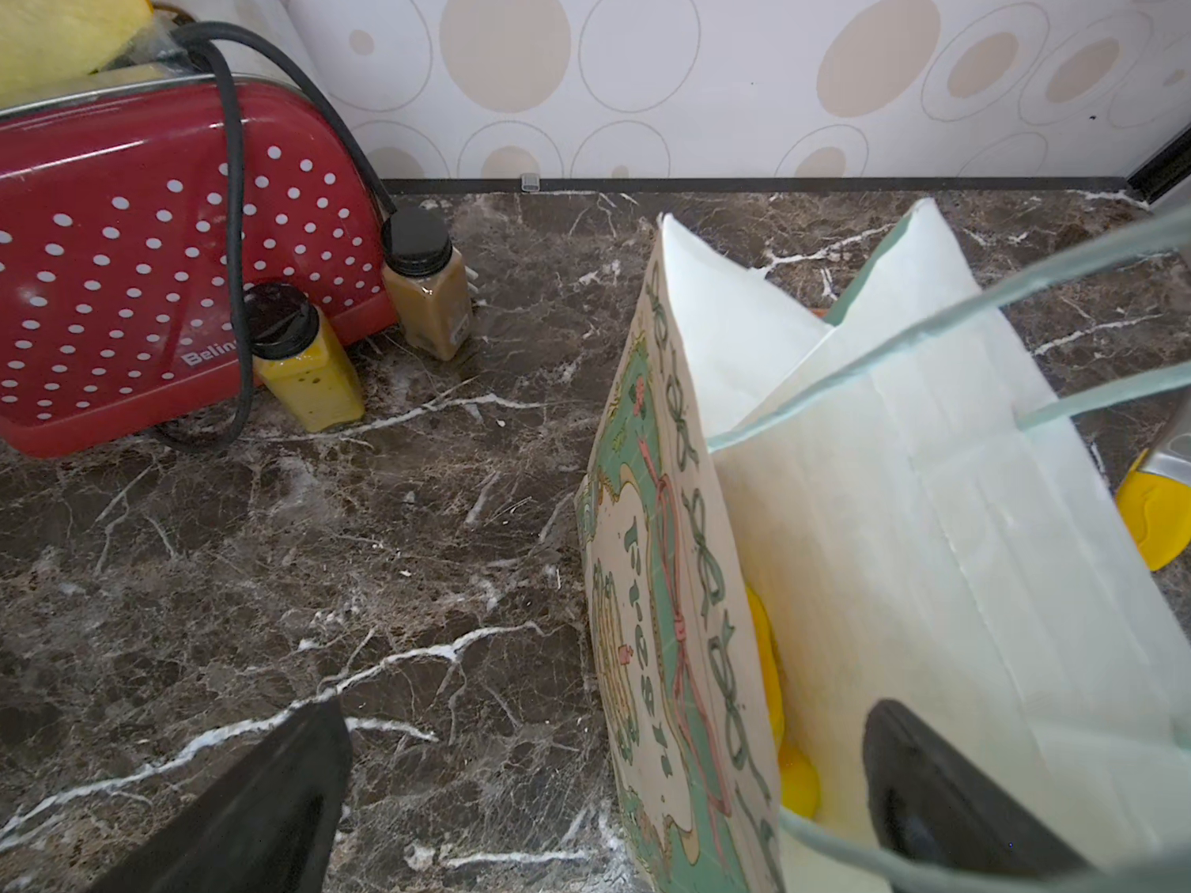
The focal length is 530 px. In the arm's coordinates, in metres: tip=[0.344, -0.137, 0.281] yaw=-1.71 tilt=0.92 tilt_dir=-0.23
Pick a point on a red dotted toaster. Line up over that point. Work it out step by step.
Red dotted toaster: pixel (39, 227)
Spot straight below the gripper: (547, 709)
Error right in the picture ~ -0.245 m
Error up in the picture ~ 0.188 m
Picture right, in the arm's axes = (cos(yaw), sin(yaw)) = (cos(-1.71), sin(-1.71)) = (-0.139, -0.990)
Picture up, in the arm's axes = (-sin(yaw), cos(yaw)) = (0.990, -0.139)
Move = error right * picture right + error up * picture up = -0.245 * (-0.139, -0.990) + 0.188 * (0.990, -0.139) = (0.220, 0.216) m
Target = tip + move = (0.344, -0.137) + (0.220, 0.216) = (0.564, 0.079) m
Length of the move = sqrt(0.220**2 + 0.216**2) = 0.308 m
Lined up to begin with (within 0.02 m)? 0.308 >= 0.02, so no
